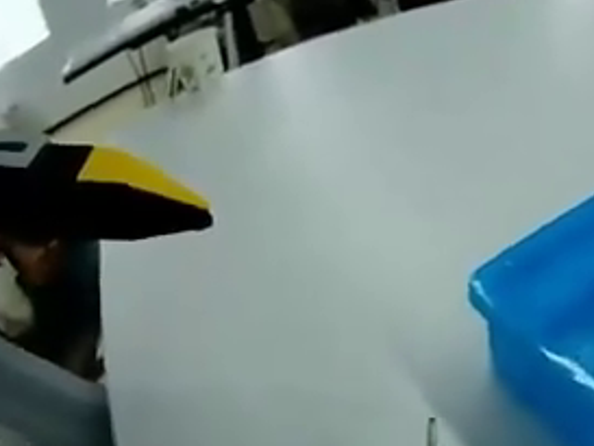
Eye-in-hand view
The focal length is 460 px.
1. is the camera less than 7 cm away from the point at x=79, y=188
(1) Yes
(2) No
2
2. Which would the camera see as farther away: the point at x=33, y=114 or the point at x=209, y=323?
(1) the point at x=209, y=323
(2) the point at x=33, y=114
2
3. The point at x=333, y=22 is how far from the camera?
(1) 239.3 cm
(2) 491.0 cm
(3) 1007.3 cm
1
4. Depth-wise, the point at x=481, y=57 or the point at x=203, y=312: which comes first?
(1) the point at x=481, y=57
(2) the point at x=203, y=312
2
